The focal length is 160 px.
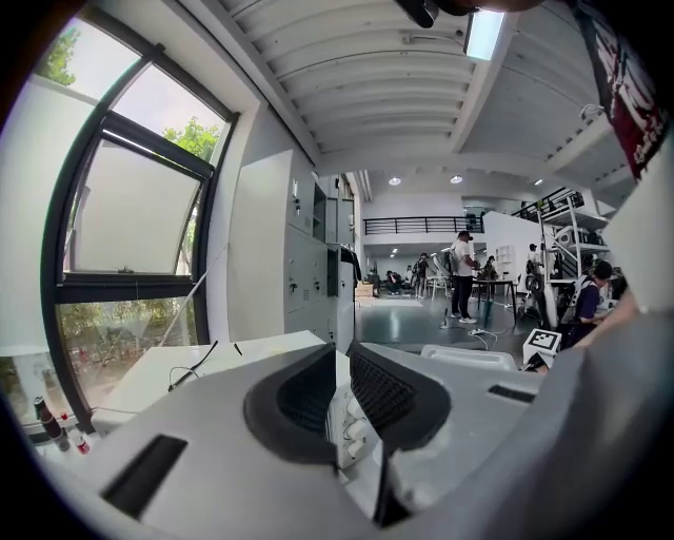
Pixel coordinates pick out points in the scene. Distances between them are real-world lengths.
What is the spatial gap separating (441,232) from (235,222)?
5.276 m

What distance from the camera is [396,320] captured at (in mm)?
2780

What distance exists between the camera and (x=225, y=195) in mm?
873

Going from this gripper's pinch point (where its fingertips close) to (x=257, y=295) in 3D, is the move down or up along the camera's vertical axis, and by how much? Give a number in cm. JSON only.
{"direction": "down", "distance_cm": 9.7}

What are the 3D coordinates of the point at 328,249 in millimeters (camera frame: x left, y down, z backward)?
(98, -145, -1332)

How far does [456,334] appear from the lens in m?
1.839

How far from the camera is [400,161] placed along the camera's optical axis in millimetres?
1779

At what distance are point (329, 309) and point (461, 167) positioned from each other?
2.358 metres

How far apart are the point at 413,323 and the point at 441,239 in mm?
3217

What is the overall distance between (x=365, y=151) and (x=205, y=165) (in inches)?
73.53

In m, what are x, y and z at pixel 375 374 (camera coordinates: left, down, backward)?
(-0.018, 0.056, -0.071)

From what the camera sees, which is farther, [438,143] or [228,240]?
[438,143]

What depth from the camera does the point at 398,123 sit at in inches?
56.30

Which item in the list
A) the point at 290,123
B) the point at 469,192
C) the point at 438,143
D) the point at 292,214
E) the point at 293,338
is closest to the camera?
the point at 293,338

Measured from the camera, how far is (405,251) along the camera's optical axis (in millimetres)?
5027

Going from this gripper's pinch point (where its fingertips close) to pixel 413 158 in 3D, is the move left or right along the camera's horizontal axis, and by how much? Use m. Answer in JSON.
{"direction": "right", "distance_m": 0.930}

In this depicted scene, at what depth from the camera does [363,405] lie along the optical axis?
7.9 centimetres

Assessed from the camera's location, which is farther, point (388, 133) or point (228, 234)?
point (388, 133)

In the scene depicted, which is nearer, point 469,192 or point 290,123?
point 290,123

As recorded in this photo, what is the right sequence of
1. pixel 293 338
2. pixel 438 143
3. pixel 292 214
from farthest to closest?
pixel 438 143 → pixel 292 214 → pixel 293 338

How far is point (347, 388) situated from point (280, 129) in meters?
1.971

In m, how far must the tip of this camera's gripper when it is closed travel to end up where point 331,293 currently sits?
1.208

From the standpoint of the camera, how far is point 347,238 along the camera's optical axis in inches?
51.91

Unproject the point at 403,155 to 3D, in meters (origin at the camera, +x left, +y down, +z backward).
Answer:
(-0.817, -1.414, -1.702)

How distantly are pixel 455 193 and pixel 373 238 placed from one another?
3166mm

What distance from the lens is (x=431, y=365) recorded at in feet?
0.197

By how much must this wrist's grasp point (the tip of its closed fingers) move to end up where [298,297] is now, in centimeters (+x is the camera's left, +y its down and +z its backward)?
(23.2, 11.8, -73.2)
